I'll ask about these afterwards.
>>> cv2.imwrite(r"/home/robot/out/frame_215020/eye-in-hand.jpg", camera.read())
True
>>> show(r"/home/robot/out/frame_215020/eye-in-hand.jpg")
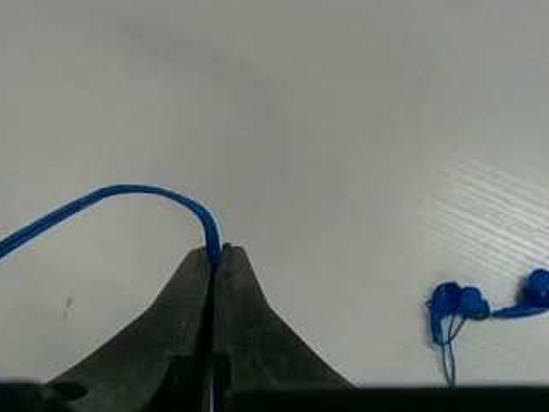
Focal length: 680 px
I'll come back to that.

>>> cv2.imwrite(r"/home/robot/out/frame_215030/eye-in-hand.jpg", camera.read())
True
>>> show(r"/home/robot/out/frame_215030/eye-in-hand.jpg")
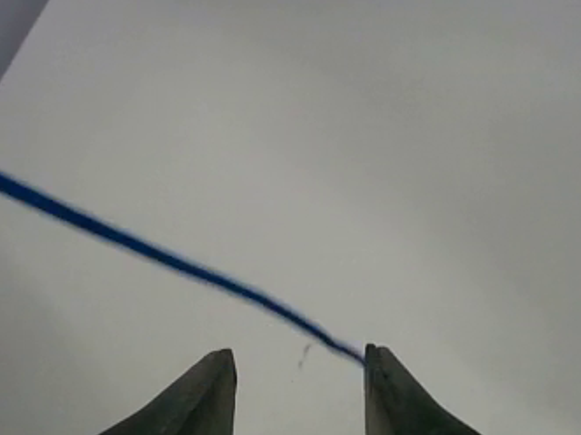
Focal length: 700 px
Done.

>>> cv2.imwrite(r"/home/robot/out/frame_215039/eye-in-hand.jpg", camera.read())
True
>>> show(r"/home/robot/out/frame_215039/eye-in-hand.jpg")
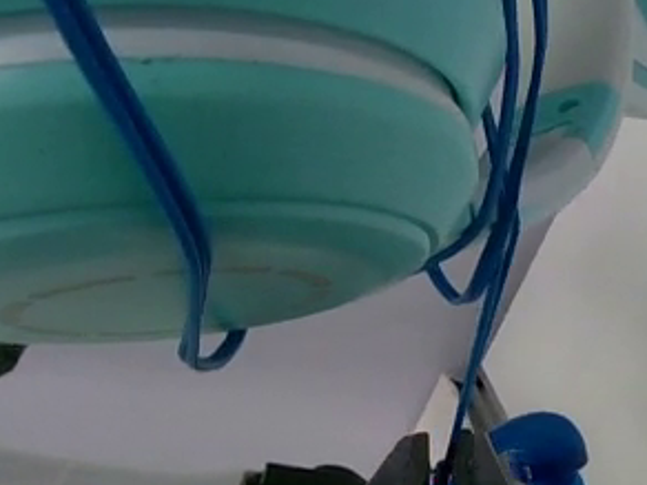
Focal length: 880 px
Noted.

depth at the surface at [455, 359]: 76.0cm.
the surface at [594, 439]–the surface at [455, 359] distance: 31.2cm.
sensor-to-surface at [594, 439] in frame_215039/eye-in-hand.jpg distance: 45.0cm.
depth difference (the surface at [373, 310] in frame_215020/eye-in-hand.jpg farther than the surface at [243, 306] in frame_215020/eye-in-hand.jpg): 24.2cm.
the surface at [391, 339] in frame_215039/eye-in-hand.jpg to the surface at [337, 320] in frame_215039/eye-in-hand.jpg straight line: 4.9cm.
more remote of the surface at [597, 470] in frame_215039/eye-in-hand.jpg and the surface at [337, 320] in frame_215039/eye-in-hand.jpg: The surface at [337, 320] in frame_215039/eye-in-hand.jpg.
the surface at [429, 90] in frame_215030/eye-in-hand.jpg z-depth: 32.9cm.
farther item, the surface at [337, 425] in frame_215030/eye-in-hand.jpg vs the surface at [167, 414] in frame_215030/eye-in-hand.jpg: The surface at [337, 425] in frame_215030/eye-in-hand.jpg.
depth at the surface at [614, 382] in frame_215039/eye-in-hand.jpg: 45.7cm.
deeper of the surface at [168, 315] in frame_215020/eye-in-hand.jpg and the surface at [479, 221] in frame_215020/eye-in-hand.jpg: The surface at [479, 221] in frame_215020/eye-in-hand.jpg.
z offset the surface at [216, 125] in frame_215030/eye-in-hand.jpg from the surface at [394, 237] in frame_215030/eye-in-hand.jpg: 10.4cm.
